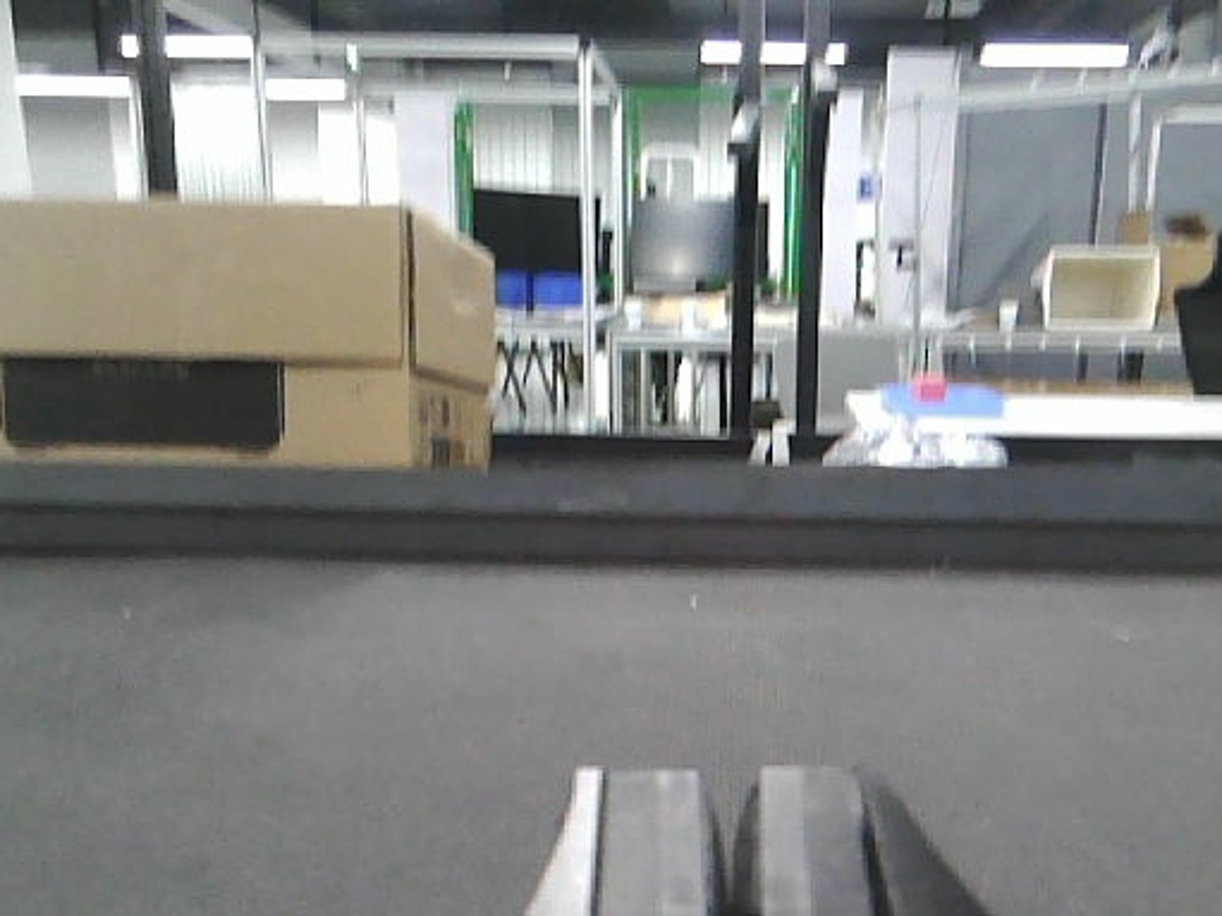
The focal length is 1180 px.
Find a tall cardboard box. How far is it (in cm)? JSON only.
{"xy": [149, 333], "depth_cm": 95.3}
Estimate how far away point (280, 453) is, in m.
0.97
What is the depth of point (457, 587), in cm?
88.2
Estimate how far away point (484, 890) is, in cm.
46.4
